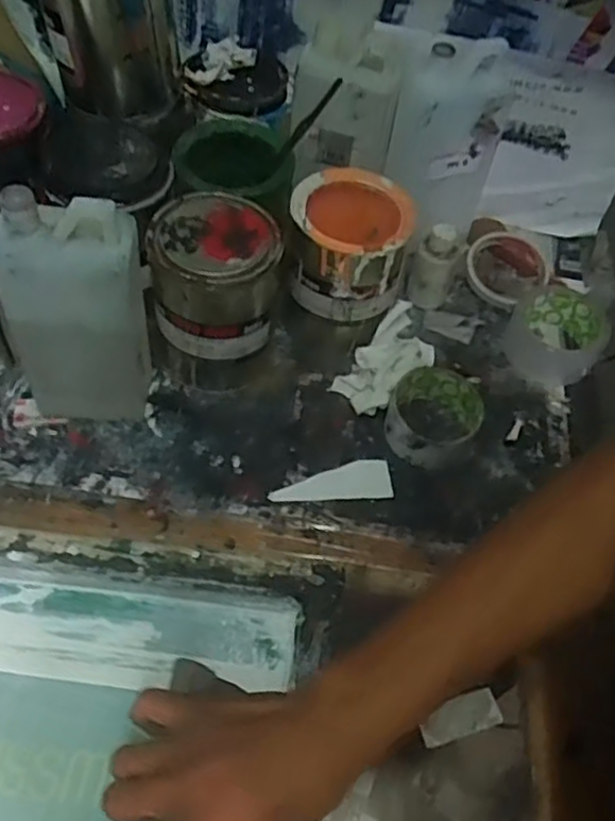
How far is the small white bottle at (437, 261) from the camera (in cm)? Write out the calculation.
Edges: (448, 223), (420, 309)
Real size ≈ 8.9 cm
Size in pixels = √((448 − 420)² + (309 − 223)²) = 90 px
Focal length ≈ 720 px
Depth = focal length × real size ÷ size in pixels = 720 × 8.9 ÷ 90 = 71.2 cm
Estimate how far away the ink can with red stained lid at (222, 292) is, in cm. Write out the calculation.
Edges: (213, 191), (213, 389)
Real size ≈ 17.7 cm
Size in pixels = 389 − 191 = 198 px
Depth = focal length × real size ÷ size in pixels = 720 × 17.7 ÷ 198 = 64.4 cm
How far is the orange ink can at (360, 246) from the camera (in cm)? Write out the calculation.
Edges: (352, 167), (352, 324)
Real size ≈ 14.4 cm
Size in pixels = 324 − 167 = 157 px
Depth = focal length × real size ÷ size in pixels = 720 × 14.4 ÷ 157 = 66.0 cm
